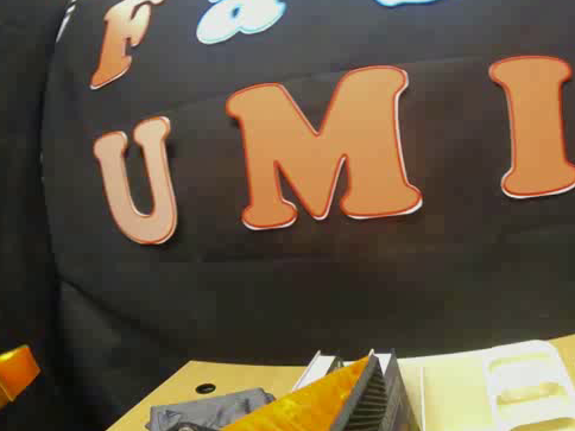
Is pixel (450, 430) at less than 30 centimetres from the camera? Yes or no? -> No.
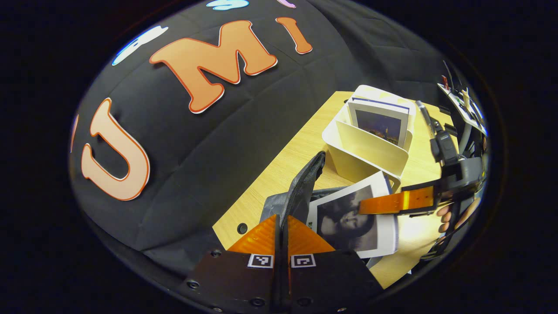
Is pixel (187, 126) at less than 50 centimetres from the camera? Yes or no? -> Yes.
